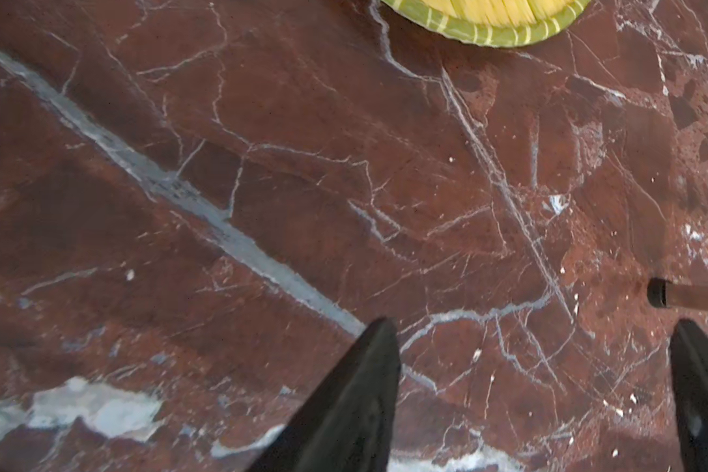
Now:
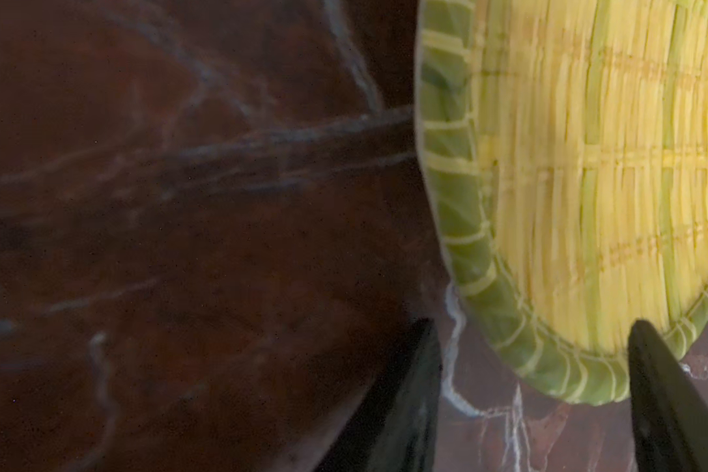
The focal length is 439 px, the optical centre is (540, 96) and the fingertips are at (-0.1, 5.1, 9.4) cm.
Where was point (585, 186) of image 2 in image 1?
out of view
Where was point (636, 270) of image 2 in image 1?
out of view
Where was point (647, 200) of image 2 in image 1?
out of view
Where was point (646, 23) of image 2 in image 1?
out of view
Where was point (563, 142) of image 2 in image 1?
out of view
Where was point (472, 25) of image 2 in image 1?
out of view
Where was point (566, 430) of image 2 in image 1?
[497, 104]
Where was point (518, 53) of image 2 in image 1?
out of view
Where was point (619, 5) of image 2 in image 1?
out of view
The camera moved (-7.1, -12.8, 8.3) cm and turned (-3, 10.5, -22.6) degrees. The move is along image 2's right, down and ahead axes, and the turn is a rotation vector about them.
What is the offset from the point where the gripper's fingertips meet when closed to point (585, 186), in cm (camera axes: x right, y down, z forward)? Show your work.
In image 1: out of view, so can't triangulate
Depth: about 12.4 cm
Right of the camera = (x - centre x) * depth / focal length = (585 - 540) * 12.4 / 439 = 1.3 cm
Down from the camera = (y - centre y) * depth / focal length = (186 - 96) * 12.4 / 439 = 2.5 cm
From the fingertips = (right, down, depth) - fingertips = (1.3, 2.5, 12.4) - (-0.1, 5.1, 9.4) = (1.4, -2.6, 3.0) cm
Between the fingers? no
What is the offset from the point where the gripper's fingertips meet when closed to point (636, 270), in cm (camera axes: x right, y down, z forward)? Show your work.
In image 1: out of view, so can't triangulate
Depth: about 14.0 cm
Right of the camera: about 3.1 cm
Down from the camera: about 5.2 cm
From the fingertips = (right, down, depth) - fingertips = (3.1, 5.2, 14.0) - (-0.1, 5.1, 9.4) = (3.2, 0.1, 4.6) cm
Between the fingers? no
